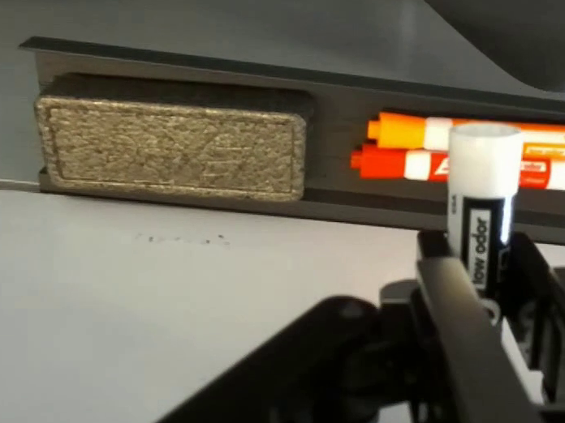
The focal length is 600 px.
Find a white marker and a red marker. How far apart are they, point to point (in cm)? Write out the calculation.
White marker: at (485, 143), depth ≈ 14.0 cm
Red marker: at (381, 164), depth ≈ 30.8 cm
Gap across the image ≈ 2.1 cm
Depth gap = 30.8 − 14.0 = 16.8 cm
Straight-line distance = √(gap across the image² + depth gap²) = √(2.1² + 16.8²) = 16.9 cm
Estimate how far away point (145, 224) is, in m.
0.299
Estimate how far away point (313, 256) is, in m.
0.294
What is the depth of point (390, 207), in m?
0.320
